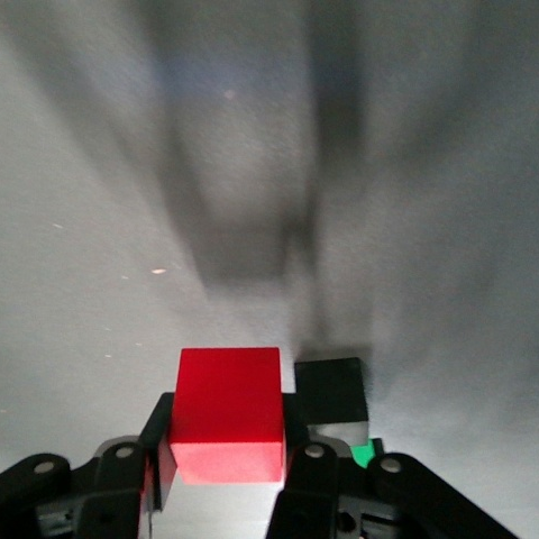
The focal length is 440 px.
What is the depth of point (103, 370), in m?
0.230
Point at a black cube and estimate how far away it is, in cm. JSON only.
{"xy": [329, 389], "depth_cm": 21.5}
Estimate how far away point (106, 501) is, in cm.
9.2
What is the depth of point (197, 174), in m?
0.136
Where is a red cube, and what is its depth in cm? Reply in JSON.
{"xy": [226, 413], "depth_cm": 13.2}
